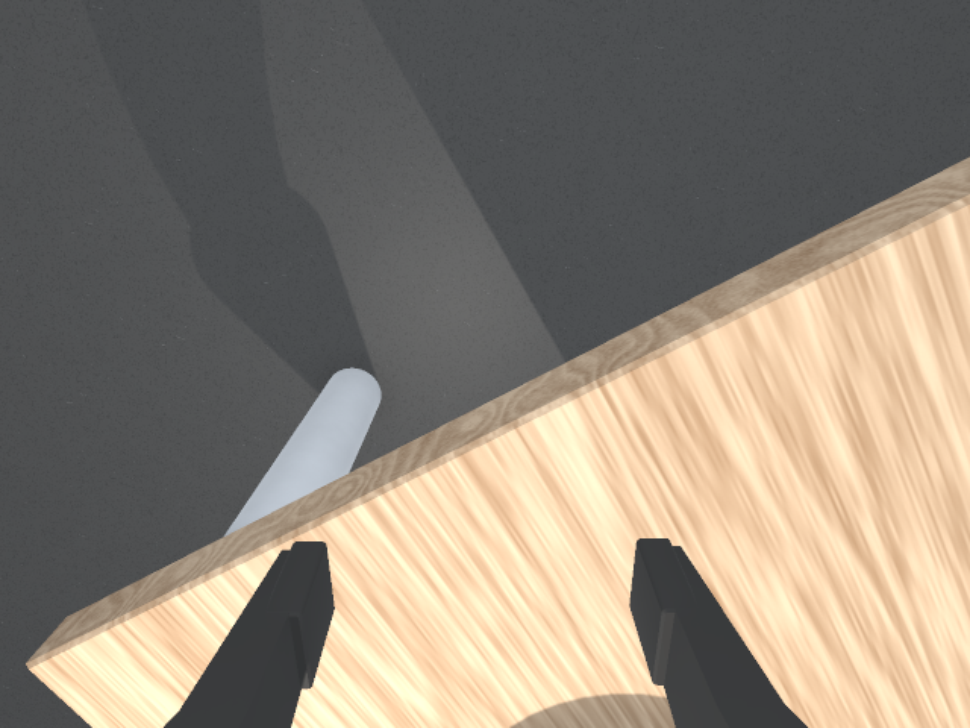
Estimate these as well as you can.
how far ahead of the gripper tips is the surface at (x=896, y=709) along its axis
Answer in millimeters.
72 mm
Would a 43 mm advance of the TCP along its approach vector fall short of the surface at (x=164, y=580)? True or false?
true
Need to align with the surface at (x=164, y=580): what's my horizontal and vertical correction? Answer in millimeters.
left 131 mm and down 90 mm
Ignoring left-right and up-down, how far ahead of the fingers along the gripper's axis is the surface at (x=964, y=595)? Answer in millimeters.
73 mm
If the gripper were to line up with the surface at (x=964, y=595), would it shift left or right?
right
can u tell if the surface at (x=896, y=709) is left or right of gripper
right
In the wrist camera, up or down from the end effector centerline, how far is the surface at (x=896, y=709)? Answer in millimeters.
down 134 mm
